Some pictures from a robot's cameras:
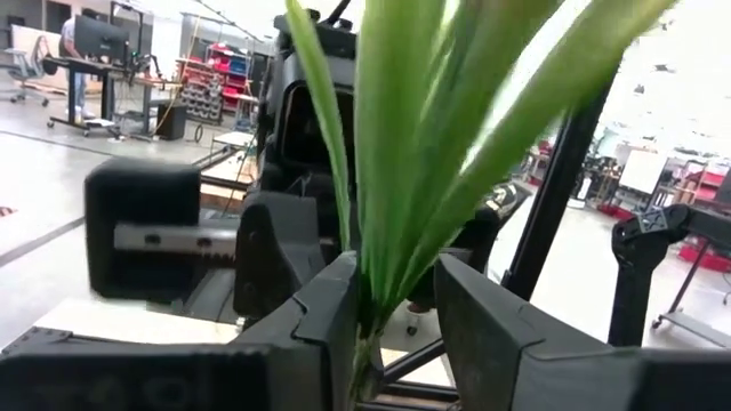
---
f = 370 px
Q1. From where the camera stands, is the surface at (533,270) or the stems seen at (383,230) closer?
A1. That's the stems seen at (383,230).

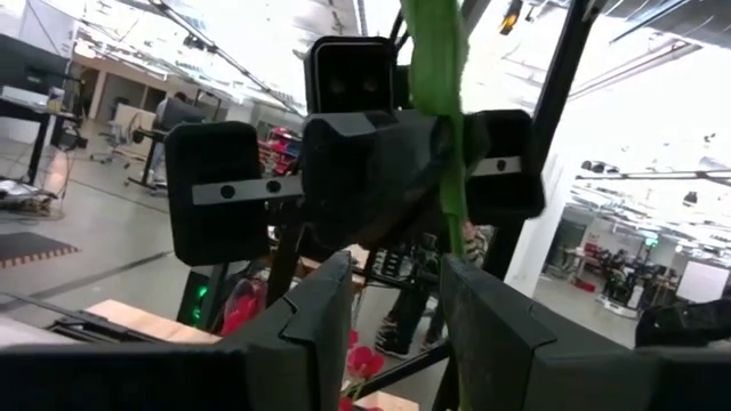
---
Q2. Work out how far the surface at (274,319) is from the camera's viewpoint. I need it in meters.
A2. Around 0.07 meters.

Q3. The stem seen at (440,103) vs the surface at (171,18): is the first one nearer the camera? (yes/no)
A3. yes

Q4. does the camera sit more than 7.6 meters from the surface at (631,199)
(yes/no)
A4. no

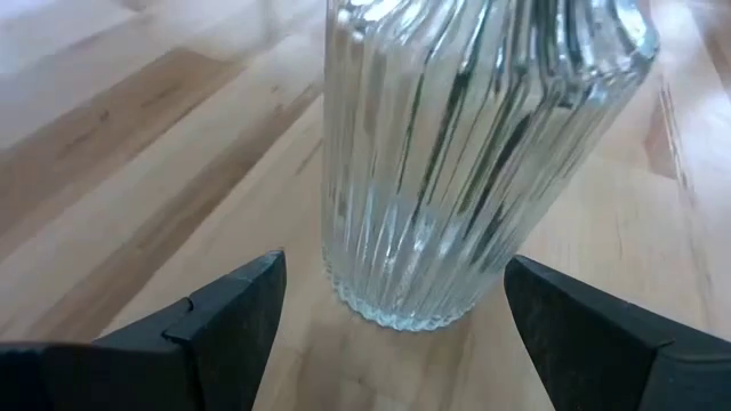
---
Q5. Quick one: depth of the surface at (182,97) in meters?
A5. 0.18 meters.

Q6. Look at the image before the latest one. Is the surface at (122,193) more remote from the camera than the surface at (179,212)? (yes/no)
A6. yes

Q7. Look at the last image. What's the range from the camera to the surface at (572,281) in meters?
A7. 0.09 meters or so.

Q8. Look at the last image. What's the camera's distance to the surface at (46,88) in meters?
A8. 0.17 meters.

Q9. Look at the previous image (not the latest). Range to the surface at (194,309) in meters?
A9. Estimated at 2.03 meters.

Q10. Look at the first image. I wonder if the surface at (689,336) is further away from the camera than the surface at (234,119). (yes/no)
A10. no

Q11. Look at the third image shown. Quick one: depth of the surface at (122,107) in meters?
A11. Approximately 0.17 meters.

